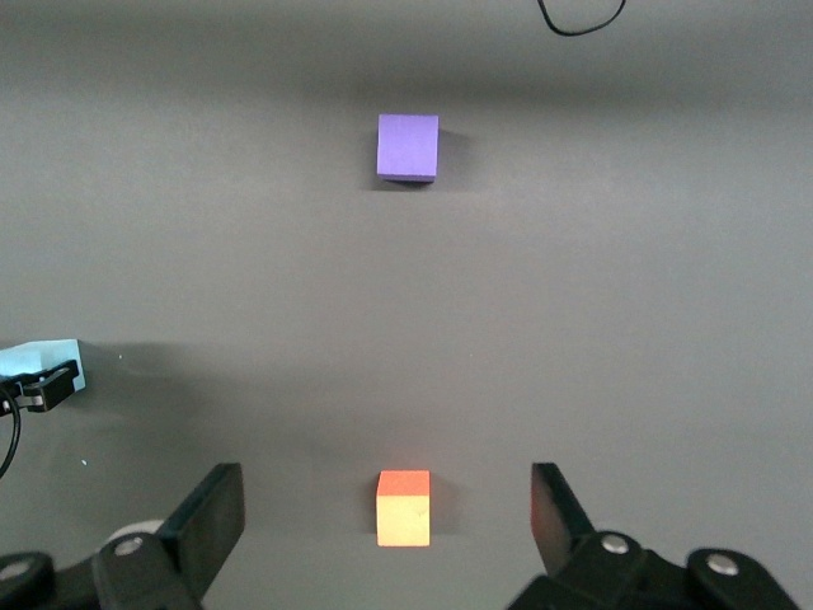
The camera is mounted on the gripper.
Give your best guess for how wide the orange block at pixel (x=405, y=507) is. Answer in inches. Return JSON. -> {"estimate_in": 2.4}
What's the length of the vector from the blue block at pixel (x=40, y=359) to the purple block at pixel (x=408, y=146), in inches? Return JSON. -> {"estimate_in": 18.7}
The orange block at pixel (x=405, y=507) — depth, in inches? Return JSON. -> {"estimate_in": 21.9}
